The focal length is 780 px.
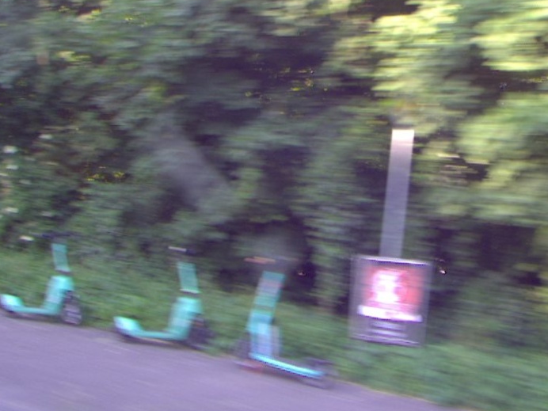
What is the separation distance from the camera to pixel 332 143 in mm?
8464

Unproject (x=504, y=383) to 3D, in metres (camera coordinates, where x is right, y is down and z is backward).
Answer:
(2.15, 1.60, -7.03)

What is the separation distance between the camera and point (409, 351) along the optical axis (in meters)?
8.06

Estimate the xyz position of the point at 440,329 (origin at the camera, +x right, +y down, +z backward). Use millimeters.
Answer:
(2102, 1491, -9600)

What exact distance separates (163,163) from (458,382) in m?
5.75

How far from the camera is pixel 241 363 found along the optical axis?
27.4 feet

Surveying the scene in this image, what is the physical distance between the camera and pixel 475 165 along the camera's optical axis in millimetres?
8942

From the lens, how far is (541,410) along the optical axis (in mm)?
6878

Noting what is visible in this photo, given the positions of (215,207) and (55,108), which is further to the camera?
(55,108)

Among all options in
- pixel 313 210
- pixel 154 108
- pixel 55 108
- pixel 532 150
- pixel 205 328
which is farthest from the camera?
pixel 55 108

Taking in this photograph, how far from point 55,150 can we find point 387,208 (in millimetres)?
7174

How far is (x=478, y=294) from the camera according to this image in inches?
358

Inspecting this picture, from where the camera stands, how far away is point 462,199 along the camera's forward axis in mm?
8201

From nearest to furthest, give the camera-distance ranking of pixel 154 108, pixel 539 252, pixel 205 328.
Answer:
pixel 539 252
pixel 205 328
pixel 154 108

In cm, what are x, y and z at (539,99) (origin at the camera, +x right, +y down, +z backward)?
(247, -95, -712)

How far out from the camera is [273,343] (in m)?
8.16

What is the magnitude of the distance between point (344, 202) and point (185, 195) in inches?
167

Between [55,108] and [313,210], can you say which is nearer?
[313,210]

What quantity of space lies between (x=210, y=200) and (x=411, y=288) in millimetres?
3560

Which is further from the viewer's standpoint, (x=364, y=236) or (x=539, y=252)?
(x=364, y=236)

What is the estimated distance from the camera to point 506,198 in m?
8.28

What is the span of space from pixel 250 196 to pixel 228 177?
5.04ft

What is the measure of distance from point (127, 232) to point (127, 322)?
3442 mm
